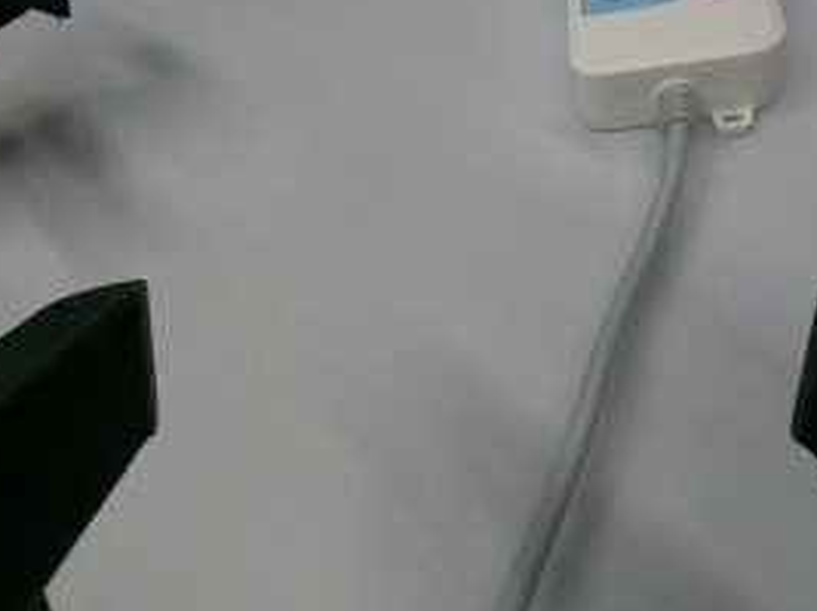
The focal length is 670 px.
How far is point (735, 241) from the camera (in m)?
0.208
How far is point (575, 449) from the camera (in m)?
0.179
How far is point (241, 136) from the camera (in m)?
0.327
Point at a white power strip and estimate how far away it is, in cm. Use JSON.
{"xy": [674, 10], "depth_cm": 23.8}
